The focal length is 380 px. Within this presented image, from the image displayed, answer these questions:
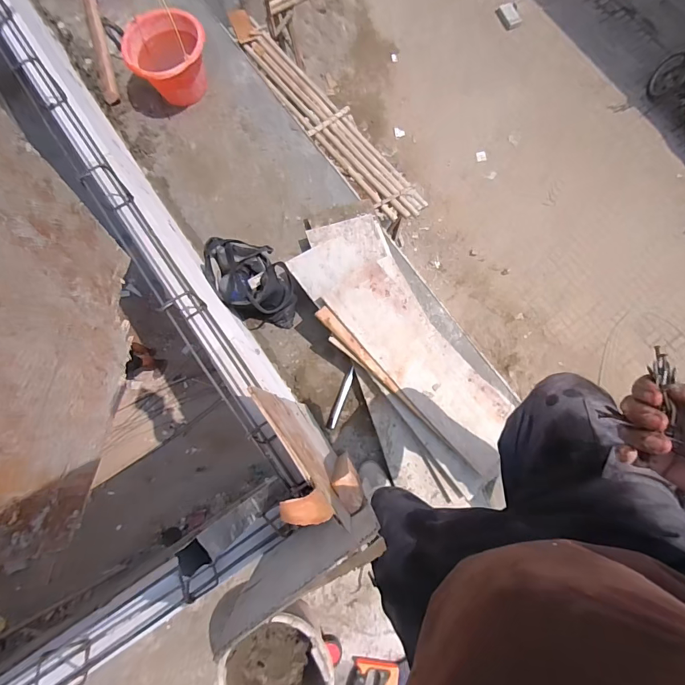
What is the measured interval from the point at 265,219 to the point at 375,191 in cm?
154.7

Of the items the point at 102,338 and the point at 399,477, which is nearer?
the point at 102,338

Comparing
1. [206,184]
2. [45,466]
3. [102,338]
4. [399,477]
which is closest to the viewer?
[45,466]

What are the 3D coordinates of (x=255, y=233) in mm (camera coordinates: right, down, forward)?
(-313, -389, 1372)

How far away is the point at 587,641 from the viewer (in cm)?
22.2

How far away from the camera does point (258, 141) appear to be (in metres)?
1.424

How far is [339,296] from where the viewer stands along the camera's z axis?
45.25 inches

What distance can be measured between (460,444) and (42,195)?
3.565 feet

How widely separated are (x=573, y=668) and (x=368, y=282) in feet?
3.452

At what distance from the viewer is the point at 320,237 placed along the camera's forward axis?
1.290 m

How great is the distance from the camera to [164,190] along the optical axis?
4.537 feet

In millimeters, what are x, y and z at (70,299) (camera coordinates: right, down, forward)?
(-206, -33, 290)

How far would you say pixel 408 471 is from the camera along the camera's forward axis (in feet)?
3.770

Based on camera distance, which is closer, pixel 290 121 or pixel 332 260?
pixel 332 260

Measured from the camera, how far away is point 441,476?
113.1cm

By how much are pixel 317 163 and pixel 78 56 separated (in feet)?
3.363

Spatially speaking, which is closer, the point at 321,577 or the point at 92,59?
the point at 321,577

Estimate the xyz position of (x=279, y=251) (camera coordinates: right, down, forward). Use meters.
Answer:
(-0.221, -0.318, 1.342)

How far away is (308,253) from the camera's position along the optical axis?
122.7 cm

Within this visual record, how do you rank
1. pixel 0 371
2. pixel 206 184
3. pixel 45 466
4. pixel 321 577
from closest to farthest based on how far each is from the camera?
1. pixel 0 371
2. pixel 45 466
3. pixel 321 577
4. pixel 206 184

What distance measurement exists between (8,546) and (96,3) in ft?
6.696

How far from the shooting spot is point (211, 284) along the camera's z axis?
1.093 m

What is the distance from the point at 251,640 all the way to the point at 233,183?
144.8cm
